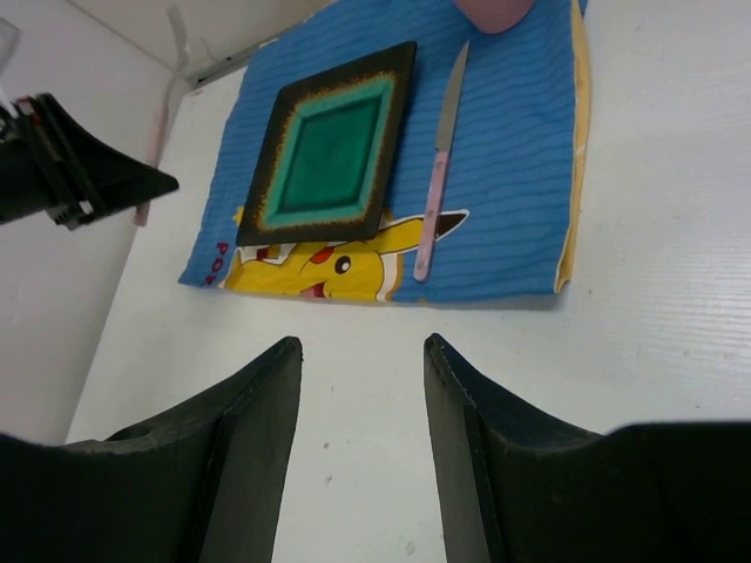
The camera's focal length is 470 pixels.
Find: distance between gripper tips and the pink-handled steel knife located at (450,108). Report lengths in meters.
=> 0.322 meters
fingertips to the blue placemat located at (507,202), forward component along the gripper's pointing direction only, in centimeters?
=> 18.6 centimeters
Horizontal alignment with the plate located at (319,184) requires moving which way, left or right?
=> left
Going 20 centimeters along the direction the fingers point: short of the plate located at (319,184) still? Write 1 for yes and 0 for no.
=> 1
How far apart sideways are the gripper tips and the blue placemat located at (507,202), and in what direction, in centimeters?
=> right 10.2 centimeters
